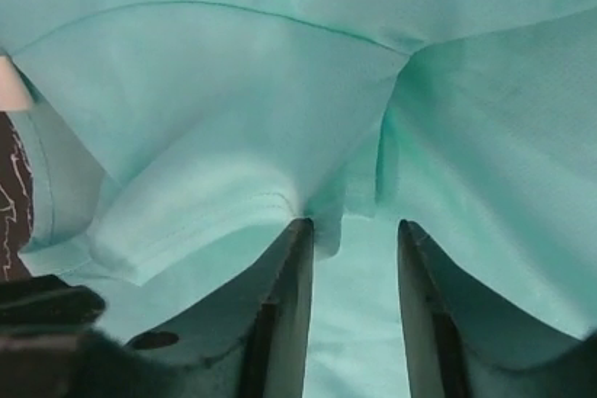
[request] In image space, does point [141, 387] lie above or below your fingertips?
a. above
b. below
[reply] b
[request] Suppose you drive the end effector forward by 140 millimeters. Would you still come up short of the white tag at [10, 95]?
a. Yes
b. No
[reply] b
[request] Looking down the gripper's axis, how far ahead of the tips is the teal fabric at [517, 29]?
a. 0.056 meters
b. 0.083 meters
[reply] a
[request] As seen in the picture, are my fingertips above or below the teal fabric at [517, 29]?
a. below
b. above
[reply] a
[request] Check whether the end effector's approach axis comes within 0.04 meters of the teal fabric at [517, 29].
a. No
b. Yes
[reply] a
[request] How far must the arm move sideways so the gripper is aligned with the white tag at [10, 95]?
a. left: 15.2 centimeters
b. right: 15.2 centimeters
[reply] a
